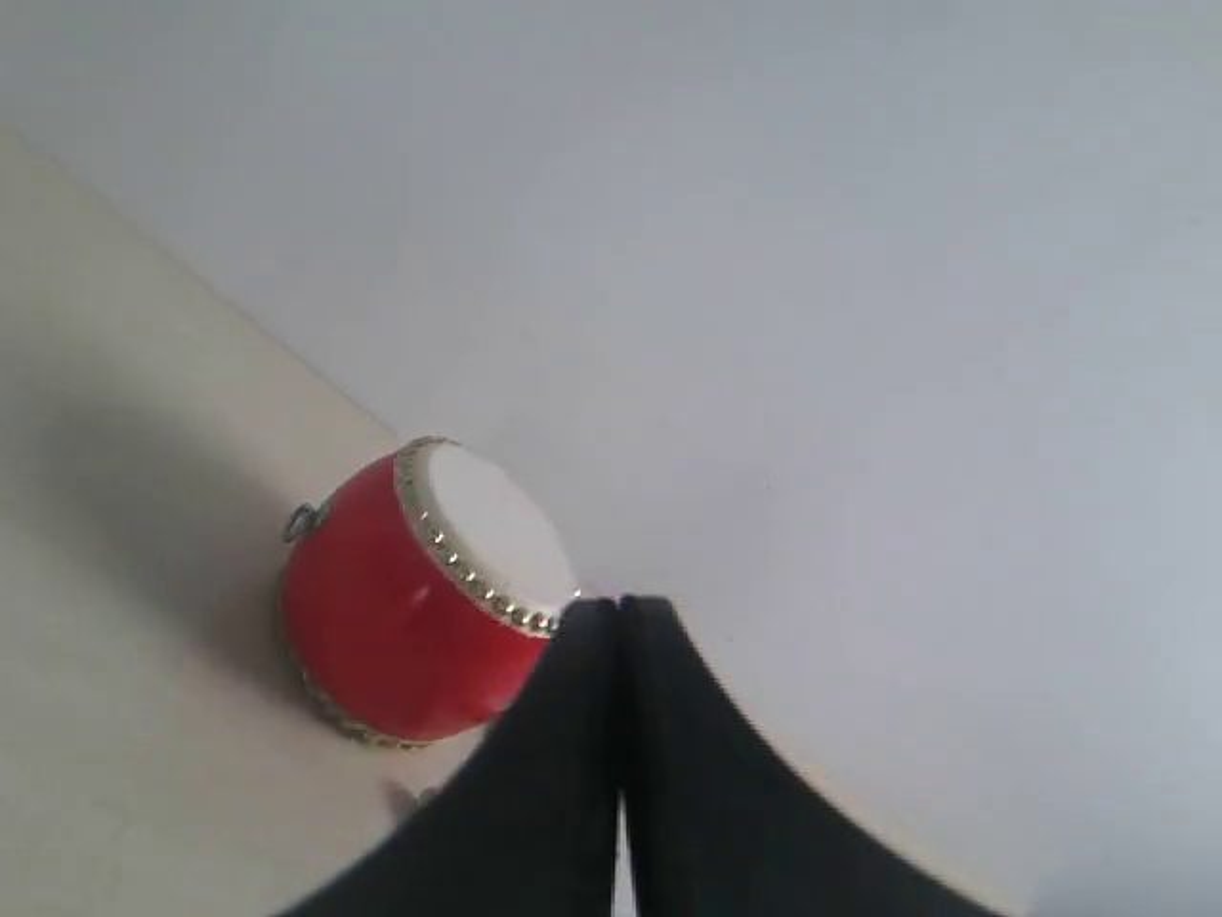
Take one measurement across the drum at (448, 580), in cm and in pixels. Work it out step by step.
Actual size ~ 14.5 cm
Endpoints: (295, 661), (552, 527)
Size in pixels = sqrt((552 - 295)**2 + (661 - 527)**2) = 290 px
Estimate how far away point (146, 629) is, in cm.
39.0
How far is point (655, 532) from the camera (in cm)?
76.5
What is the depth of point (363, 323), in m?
0.663
